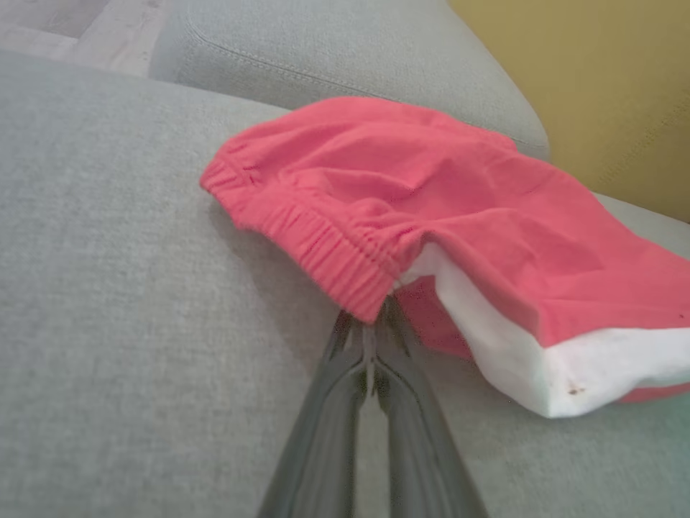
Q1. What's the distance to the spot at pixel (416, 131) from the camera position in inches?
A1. Judging by eye, the spot at pixel (416, 131) is 6.8 inches from the camera.

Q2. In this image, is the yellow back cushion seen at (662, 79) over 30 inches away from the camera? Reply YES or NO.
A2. NO

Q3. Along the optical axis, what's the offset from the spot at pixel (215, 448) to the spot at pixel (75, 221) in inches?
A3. Subtracting the depth of the spot at pixel (215, 448) from that of the spot at pixel (75, 221) gives 1.4 inches.

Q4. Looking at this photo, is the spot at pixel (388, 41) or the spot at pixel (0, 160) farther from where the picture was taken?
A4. Between the spot at pixel (388, 41) and the spot at pixel (0, 160), the more distant from the lens is the spot at pixel (388, 41).

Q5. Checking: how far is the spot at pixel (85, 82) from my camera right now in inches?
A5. The spot at pixel (85, 82) sits 8.0 inches from the camera.

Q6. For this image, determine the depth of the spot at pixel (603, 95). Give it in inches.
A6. The range from the camera to the spot at pixel (603, 95) is 20.0 inches.

